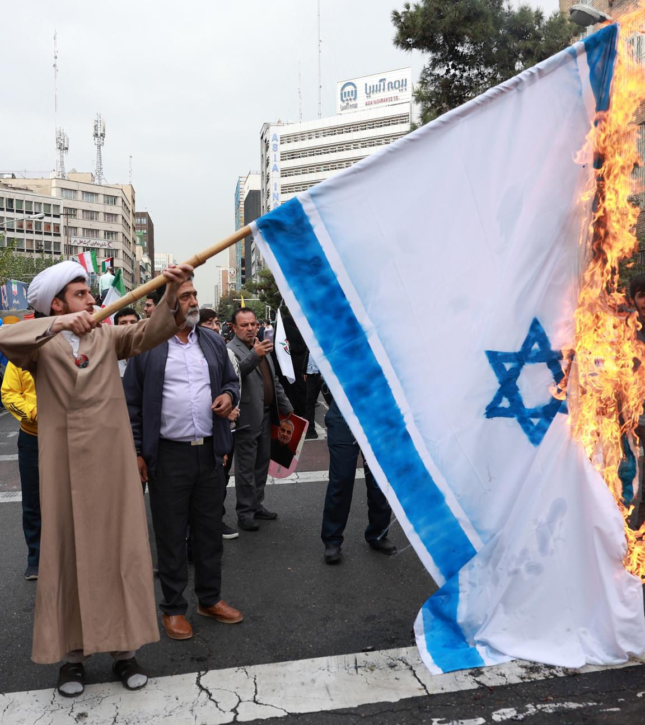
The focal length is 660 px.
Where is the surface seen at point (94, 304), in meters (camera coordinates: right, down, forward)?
(-1.17, -0.30, 3.41)

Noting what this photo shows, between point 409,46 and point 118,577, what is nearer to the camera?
point 118,577

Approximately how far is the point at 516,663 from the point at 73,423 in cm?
241

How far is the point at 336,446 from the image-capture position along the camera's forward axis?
4.77 m

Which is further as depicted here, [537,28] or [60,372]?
[537,28]

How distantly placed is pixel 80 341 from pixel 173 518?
1184 mm

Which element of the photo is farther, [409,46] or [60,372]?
[409,46]

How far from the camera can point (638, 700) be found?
9.43 ft

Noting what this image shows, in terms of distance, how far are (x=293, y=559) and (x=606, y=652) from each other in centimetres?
234

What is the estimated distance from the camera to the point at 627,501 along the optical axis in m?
3.69

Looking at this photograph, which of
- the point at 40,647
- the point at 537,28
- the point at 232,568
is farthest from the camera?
the point at 537,28

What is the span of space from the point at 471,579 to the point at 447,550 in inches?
7.0

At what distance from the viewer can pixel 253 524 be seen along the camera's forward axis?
221 inches

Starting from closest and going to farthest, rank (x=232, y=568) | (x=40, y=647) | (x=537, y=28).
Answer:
(x=40, y=647), (x=232, y=568), (x=537, y=28)

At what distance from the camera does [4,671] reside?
3.32 m

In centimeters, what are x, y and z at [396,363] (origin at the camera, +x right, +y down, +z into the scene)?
(37, 1, 328)

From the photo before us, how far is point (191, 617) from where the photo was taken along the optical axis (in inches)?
156

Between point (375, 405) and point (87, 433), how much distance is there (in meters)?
1.38

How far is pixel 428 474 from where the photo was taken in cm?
325

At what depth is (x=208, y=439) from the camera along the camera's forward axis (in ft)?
12.7

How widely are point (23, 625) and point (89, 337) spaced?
188 centimetres

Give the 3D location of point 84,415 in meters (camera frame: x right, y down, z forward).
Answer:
(-1.12, 0.25, 3.11)

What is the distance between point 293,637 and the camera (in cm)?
365
